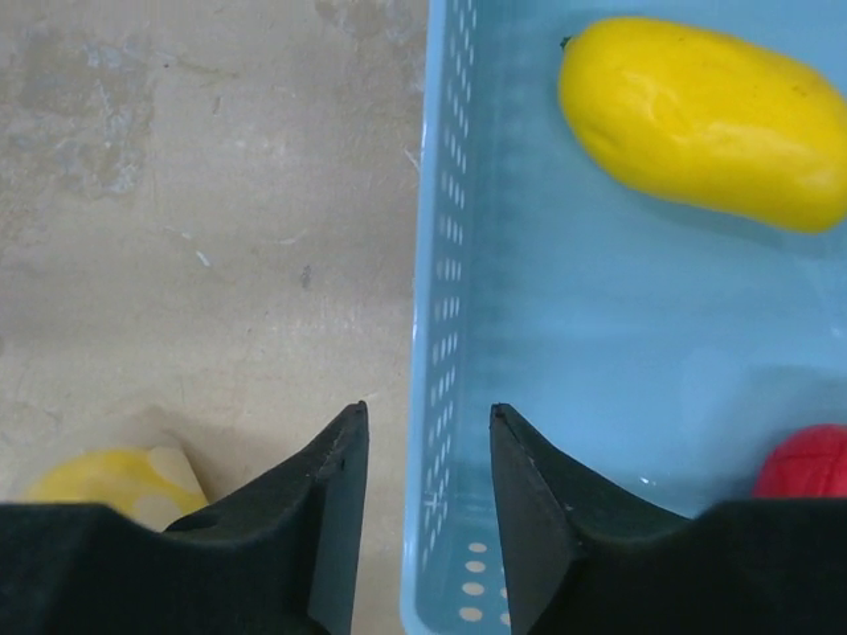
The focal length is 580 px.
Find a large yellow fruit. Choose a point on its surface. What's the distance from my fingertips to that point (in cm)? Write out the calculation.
Where the fingertips would meet: pixel (429, 427), depth ~ 14.8 cm
Large yellow fruit: pixel (704, 118), depth ~ 19.8 cm
Forward = object depth - fingertip depth = 19.8 - 14.8 = 5.0 cm
Right of the fingertips ~ 9.5 cm
Down from the fingertips ~ -9.8 cm
Straight-line distance = sqrt(forward**2 + right**2 + down**2) = sqrt(5.0**2 + 9.5**2 + (-9.8)**2) = 14.5 cm
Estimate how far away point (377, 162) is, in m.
0.266
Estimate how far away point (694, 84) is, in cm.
19.8
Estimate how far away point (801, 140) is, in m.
0.190
